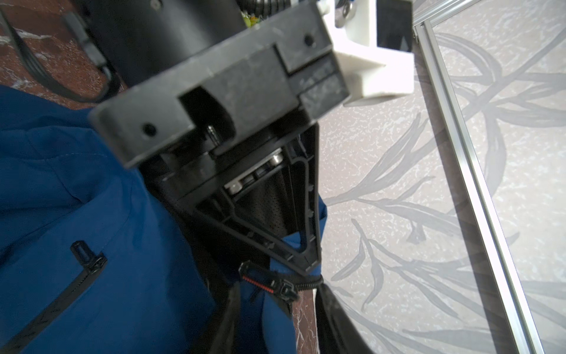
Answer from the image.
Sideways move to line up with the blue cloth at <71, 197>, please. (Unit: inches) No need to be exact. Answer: 8 to the left
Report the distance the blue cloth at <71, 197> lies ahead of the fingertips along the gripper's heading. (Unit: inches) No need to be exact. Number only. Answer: 4
